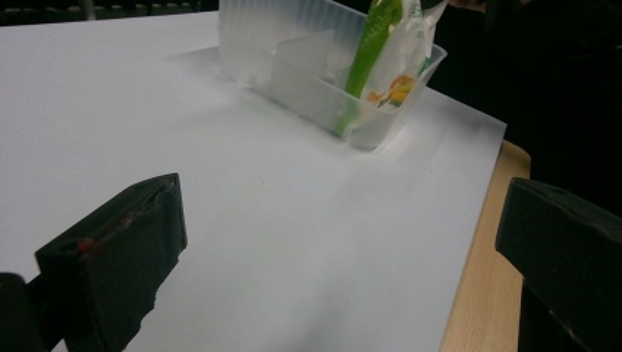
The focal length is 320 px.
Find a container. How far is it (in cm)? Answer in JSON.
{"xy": [288, 68], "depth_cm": 31.9}
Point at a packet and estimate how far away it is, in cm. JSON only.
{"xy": [392, 57], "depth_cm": 30.9}
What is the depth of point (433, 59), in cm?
35.3
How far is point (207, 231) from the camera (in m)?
0.210
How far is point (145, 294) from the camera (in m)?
0.071
